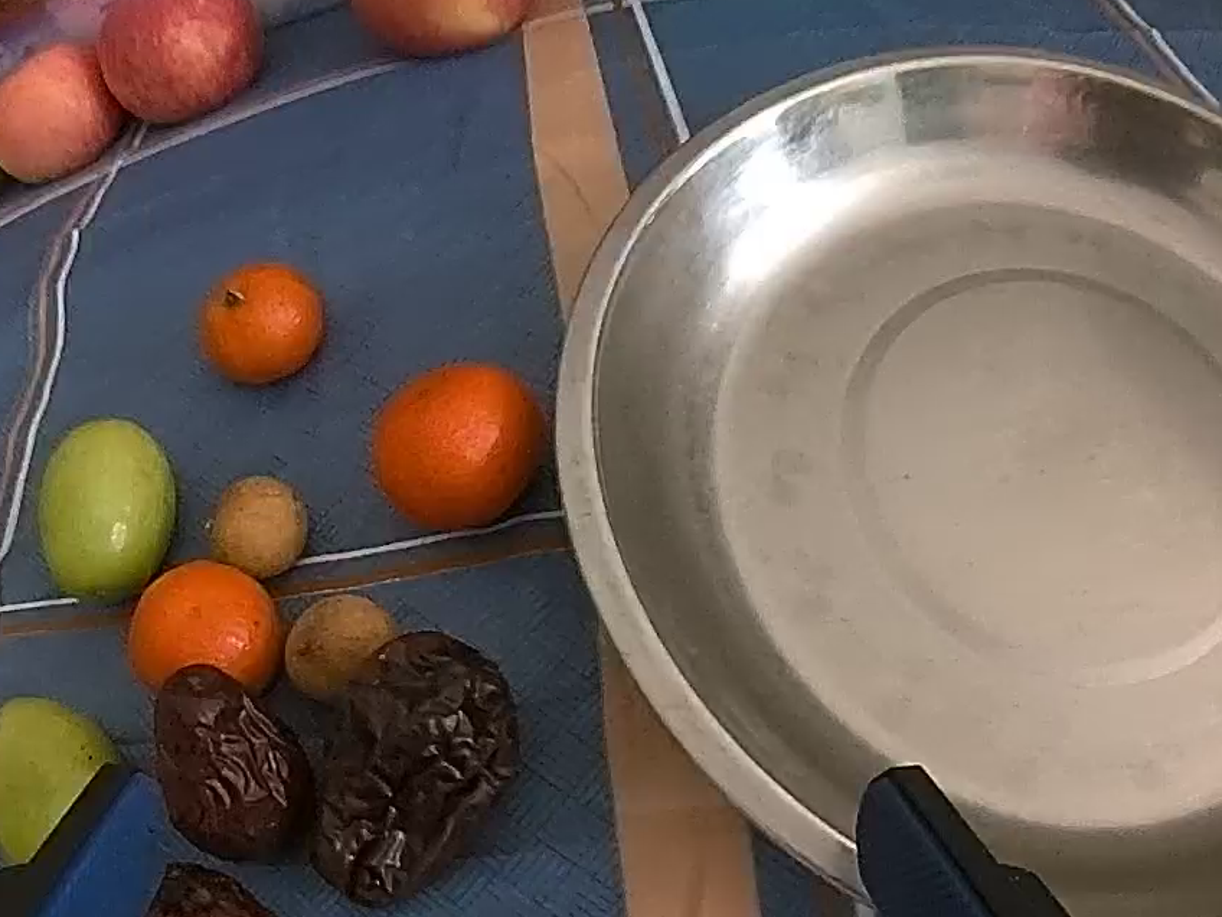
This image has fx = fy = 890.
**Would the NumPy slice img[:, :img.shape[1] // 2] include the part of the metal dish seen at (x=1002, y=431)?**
no

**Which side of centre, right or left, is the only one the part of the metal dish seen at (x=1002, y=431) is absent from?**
left

